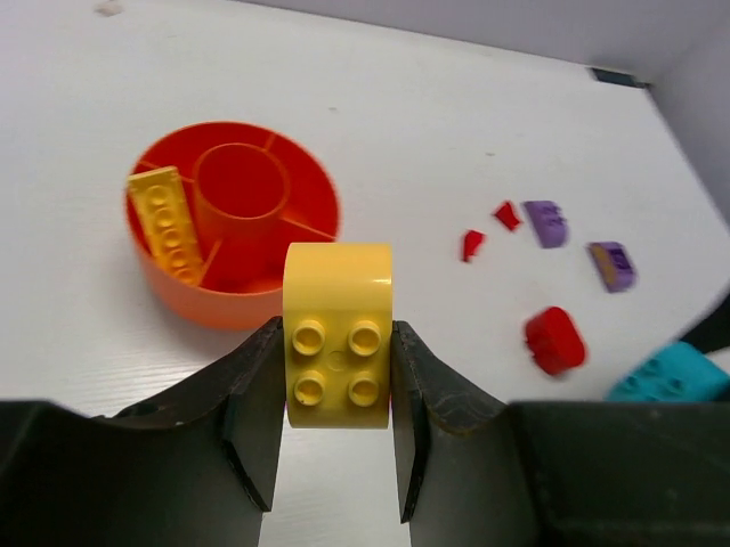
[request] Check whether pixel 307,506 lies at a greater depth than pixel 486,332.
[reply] nope
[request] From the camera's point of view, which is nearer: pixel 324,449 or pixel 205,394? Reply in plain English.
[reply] Of pixel 324,449 and pixel 205,394, the shallower in depth is pixel 205,394.
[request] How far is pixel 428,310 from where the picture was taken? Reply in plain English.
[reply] The camera is separated from pixel 428,310 by 43.8 cm.
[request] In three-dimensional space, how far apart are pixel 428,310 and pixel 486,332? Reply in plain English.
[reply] The real-world distance between pixel 428,310 and pixel 486,332 is approximately 6.5 cm.
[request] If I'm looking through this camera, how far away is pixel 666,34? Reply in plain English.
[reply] Pixel 666,34 sits 72.5 cm from the camera.
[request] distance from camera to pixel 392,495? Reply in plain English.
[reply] The z-distance from the camera to pixel 392,495 is 35.2 cm.
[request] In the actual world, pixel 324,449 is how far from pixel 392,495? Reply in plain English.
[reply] Pixel 392,495 lies at a distance from pixel 324,449 of about 6.5 cm.
